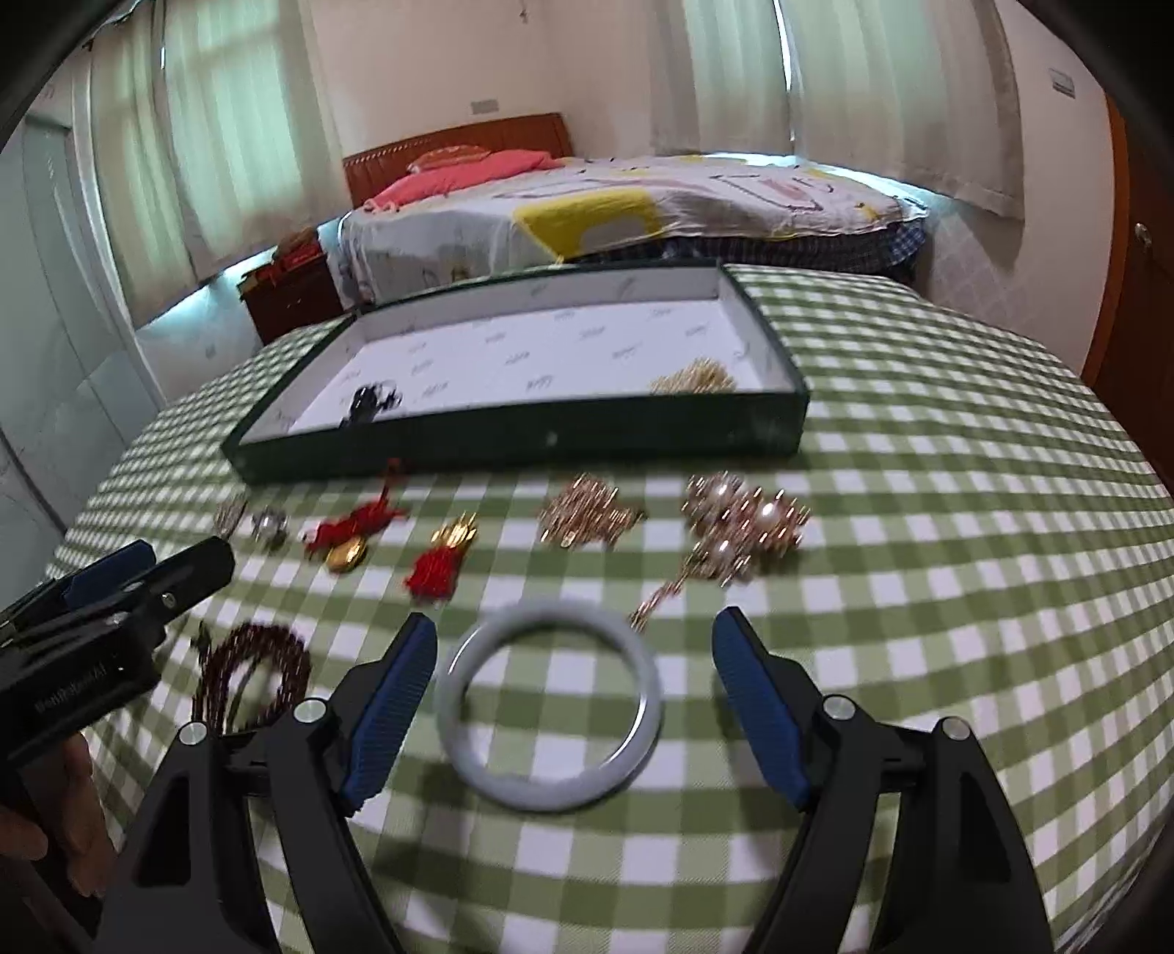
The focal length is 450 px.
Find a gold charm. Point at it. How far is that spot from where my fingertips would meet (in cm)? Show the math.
Where the fingertips would meet: at (575, 628), depth ≈ 12.9 cm
Gold charm: at (585, 514), depth ≈ 17.8 cm
Ahead = object depth - fingertip depth = 17.8 - 12.9 = 4.9 cm
Right of the fingertips ≈ 0.4 cm
Down from the fingertips ≈ -3.3 cm
Total distance = √(ahead² + right² + down²) = √(4.9² + 0.4² + (-3.3)²) = 5.9 cm
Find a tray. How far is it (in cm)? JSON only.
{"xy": [523, 369], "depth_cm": 27.9}
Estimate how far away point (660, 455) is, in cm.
19.6
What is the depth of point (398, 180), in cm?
170.6
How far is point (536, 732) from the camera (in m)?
0.122
